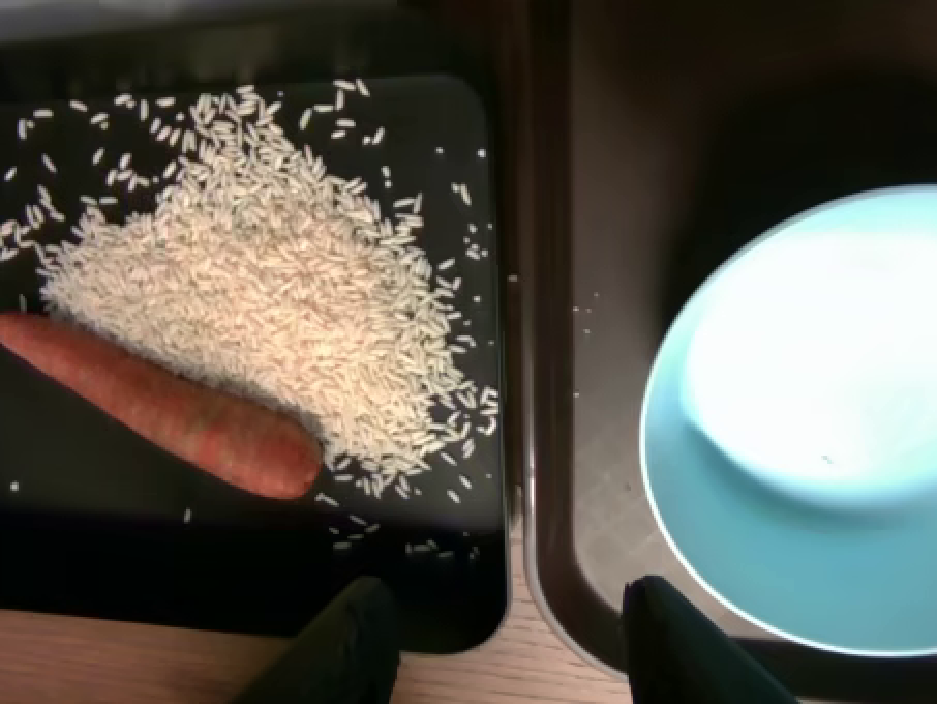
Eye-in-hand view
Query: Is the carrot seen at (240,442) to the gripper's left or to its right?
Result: left
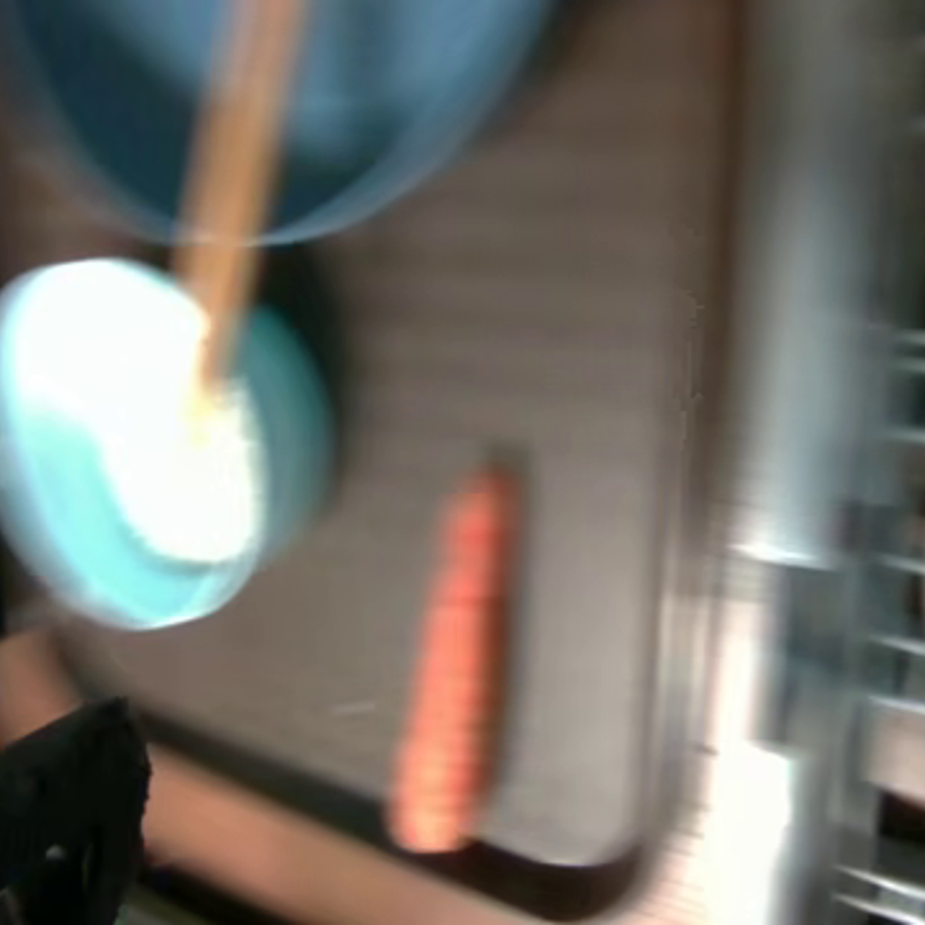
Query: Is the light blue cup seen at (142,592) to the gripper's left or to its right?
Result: left
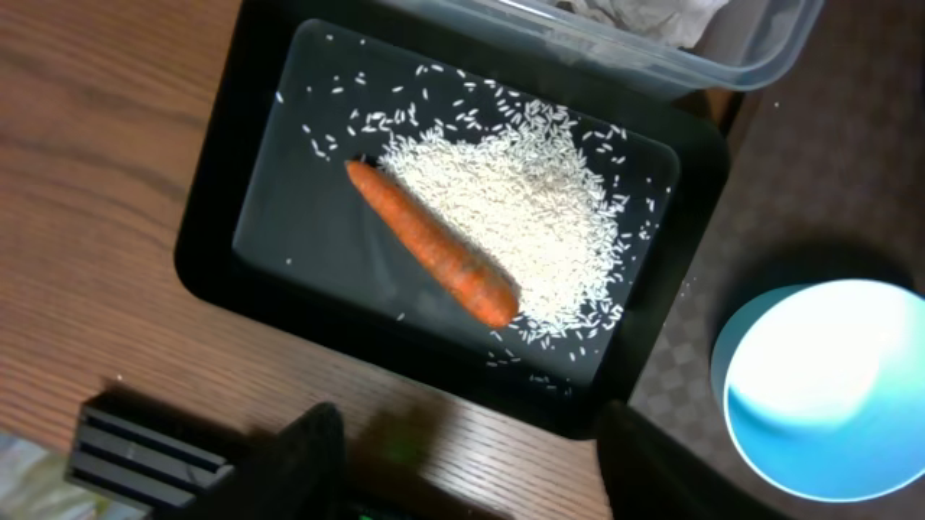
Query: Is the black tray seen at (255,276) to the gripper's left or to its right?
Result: left
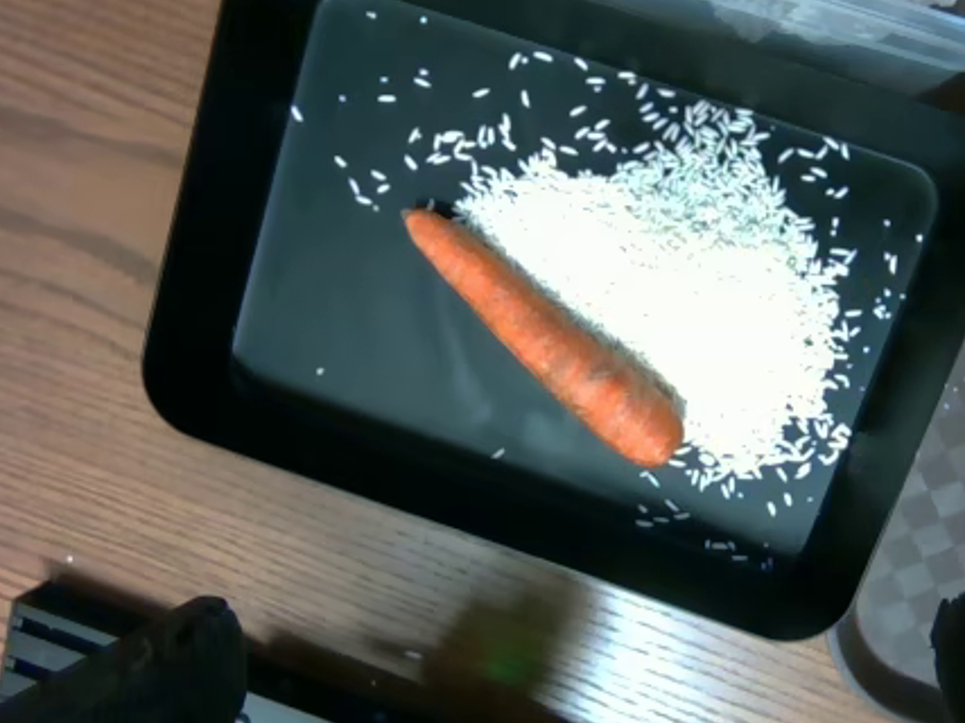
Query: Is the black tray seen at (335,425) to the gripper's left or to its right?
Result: left
